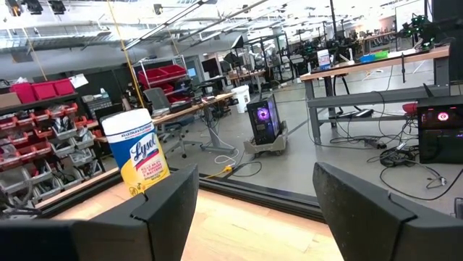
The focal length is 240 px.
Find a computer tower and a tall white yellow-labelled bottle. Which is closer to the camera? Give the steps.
Computer tower: at (262, 111), depth ≈ 250.8 cm
Tall white yellow-labelled bottle: at (129, 129), depth ≈ 50.3 cm
Comparison: 50.3 < 250.8
Closer to the camera: tall white yellow-labelled bottle
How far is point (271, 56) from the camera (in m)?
4.792
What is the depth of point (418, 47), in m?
2.035
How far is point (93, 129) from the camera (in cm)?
222.8
